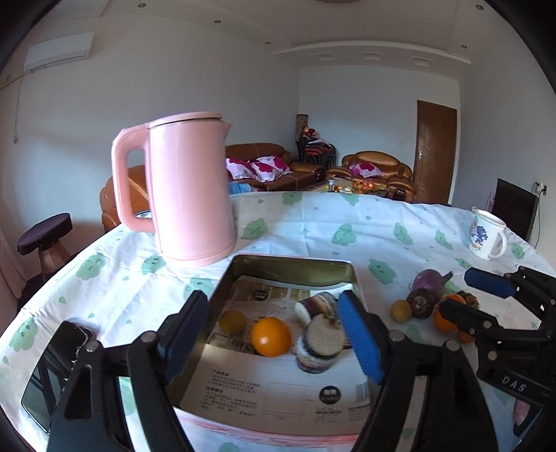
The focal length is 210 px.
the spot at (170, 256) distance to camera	31.3 cm
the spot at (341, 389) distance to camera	14.2 cm
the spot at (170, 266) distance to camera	31.0 cm
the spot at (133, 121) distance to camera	168.9 cm
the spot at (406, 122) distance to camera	308.4 cm
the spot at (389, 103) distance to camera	309.5 cm
